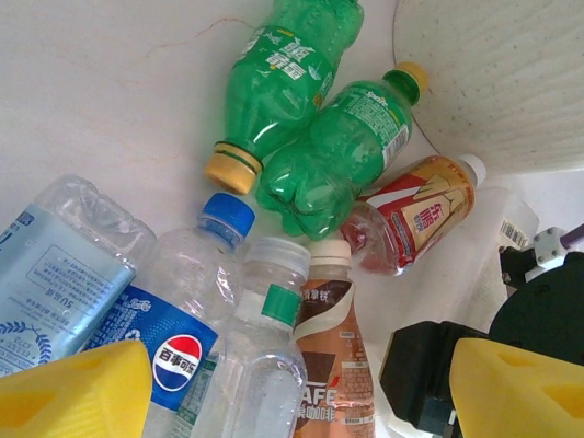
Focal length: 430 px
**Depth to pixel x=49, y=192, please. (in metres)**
Roughly 0.199 metres.

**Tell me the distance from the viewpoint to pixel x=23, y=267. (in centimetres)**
Maybe 18.0 centimetres.

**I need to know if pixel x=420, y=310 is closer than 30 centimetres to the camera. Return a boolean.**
false

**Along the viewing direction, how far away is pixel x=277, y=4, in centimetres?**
27.1 centimetres from the camera.

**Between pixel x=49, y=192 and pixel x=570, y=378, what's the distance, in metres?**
~0.208 metres

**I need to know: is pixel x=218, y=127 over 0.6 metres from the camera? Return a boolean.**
false

